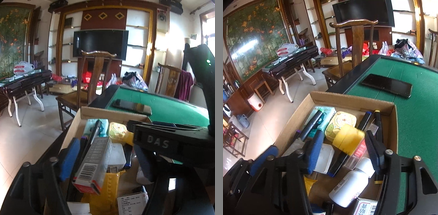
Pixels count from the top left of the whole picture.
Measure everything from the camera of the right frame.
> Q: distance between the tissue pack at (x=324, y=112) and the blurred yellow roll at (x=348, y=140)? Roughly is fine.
~0.08 m
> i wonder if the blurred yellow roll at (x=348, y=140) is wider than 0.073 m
No
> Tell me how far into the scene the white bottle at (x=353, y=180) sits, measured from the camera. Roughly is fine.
~0.10 m
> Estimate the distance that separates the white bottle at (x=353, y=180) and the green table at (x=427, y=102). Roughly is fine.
~0.27 m
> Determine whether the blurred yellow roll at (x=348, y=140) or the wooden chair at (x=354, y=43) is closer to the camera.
The blurred yellow roll
